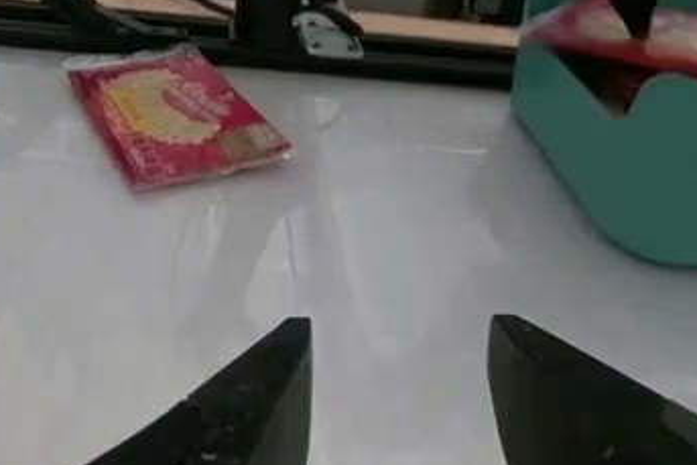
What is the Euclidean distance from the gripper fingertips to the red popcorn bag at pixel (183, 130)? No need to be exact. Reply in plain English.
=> 14 inches from the fingertips.
